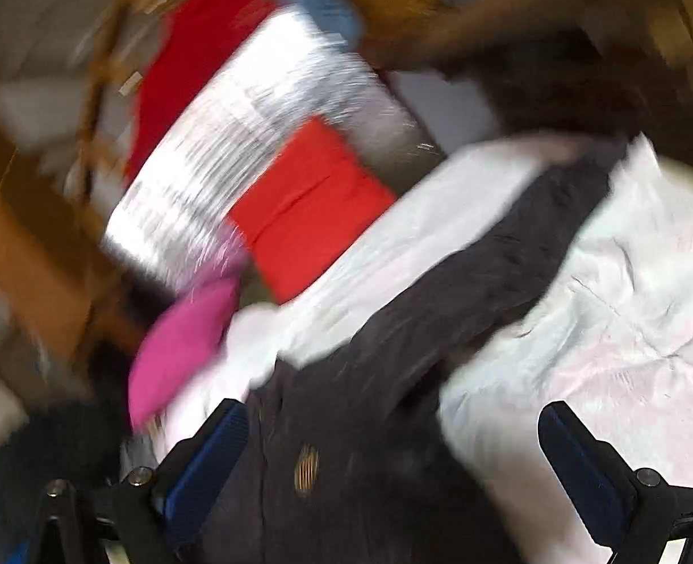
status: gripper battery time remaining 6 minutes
How far is the sheet near (x=668, y=324) from me, looking through this camera? [mm] Roughly is fine. Answer in JSON. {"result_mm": 174}
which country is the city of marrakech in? marrakech is in morocco.
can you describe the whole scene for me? a gripper is held over a dark garment with a long sleeve, spread out on pale, wrinkled fabric. behind it there are red and pink cushion-like things and a shiny silver surface. the background is dim and cluttered, and the picture is tilted and a bit blurry.
How distant is the spot at pixel (x=350, y=110) from the sheet near (x=668, y=324)? [mm] Roughly is fine. Answer in JSON. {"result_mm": 899}
Who's closer to the camera, the spot at pixel (x=571, y=299) or the spot at pixel (x=350, y=110)? Answer in JSON. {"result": "spot at pixel (x=571, y=299)"}
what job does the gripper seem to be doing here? handling or folding clothes
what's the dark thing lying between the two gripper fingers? a dark piece of clothing
how much farther is the spot at pixel (x=209, y=140) compared to the spot at pixel (x=145, y=464)
[mm] Roughly is fine. Answer in JSON. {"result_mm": 189}
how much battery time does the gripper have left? 6 minutes
